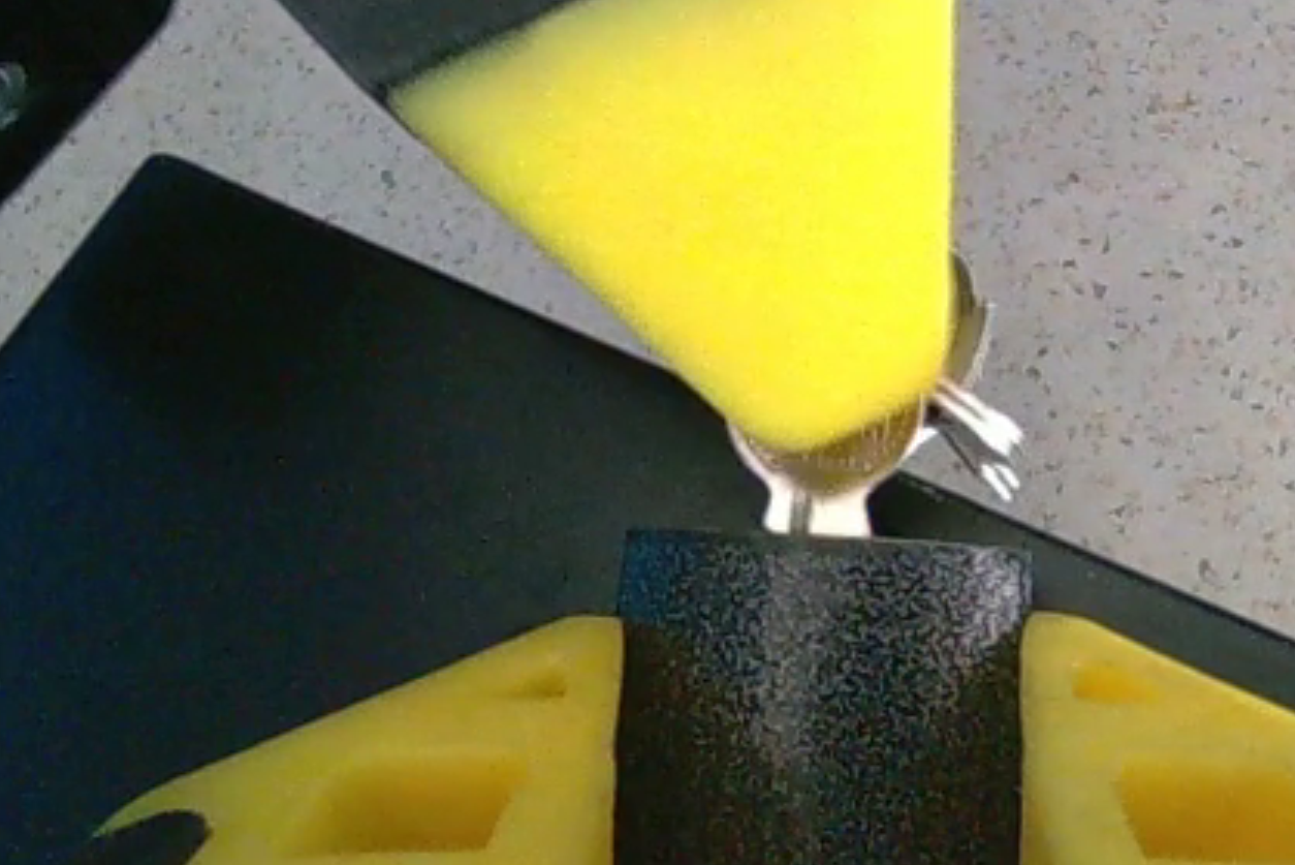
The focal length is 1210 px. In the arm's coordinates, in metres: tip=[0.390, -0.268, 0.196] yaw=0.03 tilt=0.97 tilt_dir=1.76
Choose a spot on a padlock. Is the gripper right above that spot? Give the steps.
Padlock: at (825, 708)
Where the gripper would land: (815, 699)
Gap right in the image: about 0.003 m
Gap up in the image: about -0.001 m
Image right, in the arm's axes = (cos(yaw), sin(yaw)) = (cos(0.03), sin(0.03)) = (1.000, 0.030)
Image up, in the arm's axes = (-sin(yaw), cos(yaw)) = (-0.030, 1.000)
Move = gap right * image right + gap up * image up = 0.003 * (1.000, 0.030) + (-0.001) * (-0.030, 1.000) = (0.003, -0.001) m
Target = tip + move = (0.390, -0.268) + (0.003, -0.001) = (0.393, -0.269) m
Distance to move = sqrt(0.003^2 + (-0.001)^2) = 0.003 m
Lined up (within 0.02 m)? 0.003 < 0.02, so yes
